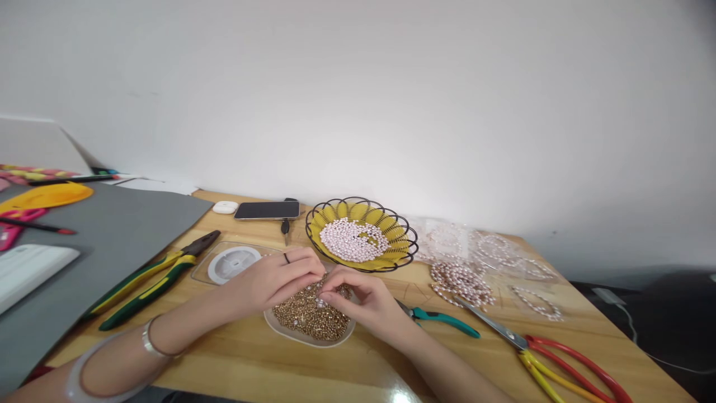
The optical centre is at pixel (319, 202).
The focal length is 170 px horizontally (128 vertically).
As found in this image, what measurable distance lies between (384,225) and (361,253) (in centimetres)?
10.8

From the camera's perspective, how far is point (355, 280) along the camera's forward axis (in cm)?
21.7

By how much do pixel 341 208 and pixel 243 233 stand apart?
229 mm

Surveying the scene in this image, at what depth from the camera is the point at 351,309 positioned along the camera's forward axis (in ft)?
0.636

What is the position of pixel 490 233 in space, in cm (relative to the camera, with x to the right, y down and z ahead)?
(43.7, 10.5, 44.7)

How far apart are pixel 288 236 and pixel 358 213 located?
0.177 metres

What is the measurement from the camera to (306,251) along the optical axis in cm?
21.1

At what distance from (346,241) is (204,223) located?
1.029 feet

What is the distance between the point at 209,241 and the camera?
1.090ft

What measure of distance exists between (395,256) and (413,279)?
0.064 metres

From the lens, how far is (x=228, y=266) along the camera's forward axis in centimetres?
29.4

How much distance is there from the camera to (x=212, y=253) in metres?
0.309

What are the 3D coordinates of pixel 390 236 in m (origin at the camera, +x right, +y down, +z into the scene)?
(0.149, 0.095, 0.371)

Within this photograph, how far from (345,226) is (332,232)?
0.132 ft

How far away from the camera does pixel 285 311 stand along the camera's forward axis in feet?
0.832

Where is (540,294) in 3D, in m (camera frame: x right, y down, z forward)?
(0.411, 0.227, 0.324)

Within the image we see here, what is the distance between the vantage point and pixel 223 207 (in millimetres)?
404

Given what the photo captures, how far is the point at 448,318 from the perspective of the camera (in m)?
0.261
